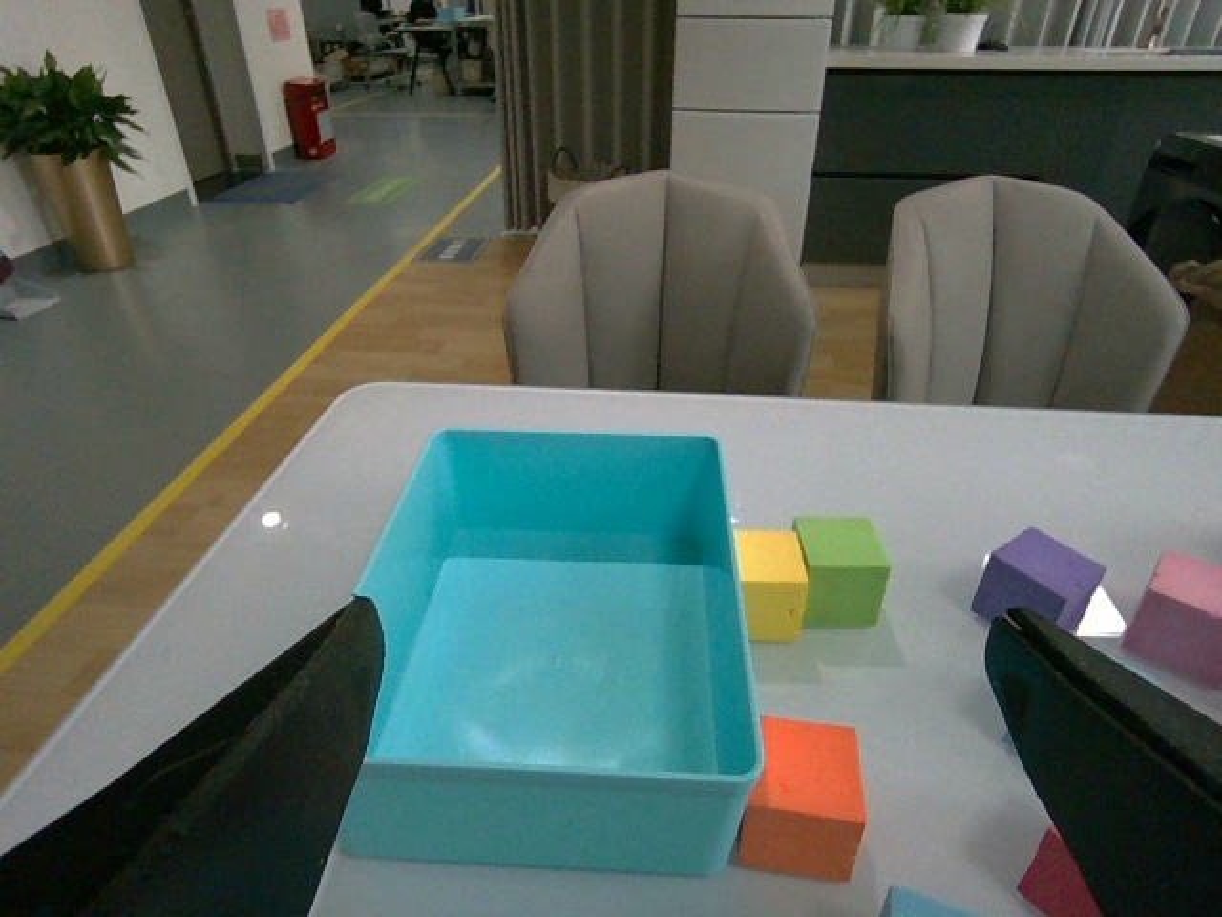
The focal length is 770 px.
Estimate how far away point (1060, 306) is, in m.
1.05
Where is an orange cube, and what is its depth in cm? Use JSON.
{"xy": [804, 822], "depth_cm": 39.4}
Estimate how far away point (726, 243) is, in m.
1.02
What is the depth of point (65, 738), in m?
0.50
